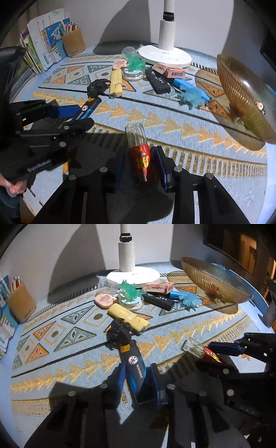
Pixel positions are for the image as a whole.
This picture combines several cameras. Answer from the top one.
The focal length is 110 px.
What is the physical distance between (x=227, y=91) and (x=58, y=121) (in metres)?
0.308

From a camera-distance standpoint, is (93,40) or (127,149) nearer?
(127,149)

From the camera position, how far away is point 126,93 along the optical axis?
0.182 metres

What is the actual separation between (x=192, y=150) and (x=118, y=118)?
0.113m

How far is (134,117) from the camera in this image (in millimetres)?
154

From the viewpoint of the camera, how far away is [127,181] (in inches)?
4.24

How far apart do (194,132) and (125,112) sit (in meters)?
0.107

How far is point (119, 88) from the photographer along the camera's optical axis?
172 mm

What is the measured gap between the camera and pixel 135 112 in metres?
0.159

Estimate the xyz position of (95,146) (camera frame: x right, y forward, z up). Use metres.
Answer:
(-0.058, 0.131, -0.032)

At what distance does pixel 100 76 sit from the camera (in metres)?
0.218

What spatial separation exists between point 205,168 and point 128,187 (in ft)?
0.325

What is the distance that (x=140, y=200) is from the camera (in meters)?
0.095

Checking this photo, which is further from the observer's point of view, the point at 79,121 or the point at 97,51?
the point at 97,51

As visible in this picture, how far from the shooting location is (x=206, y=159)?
0.380 ft

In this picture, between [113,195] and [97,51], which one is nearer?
[113,195]

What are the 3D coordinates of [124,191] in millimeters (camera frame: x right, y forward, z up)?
(-16, 101, -79)

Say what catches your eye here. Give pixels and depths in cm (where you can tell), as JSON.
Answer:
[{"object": "gold bowl", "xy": [241, 103]}, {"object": "patterned mat", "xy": [189, 131], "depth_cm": 14.0}, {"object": "red-labelled clear lighter", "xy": [139, 150]}]
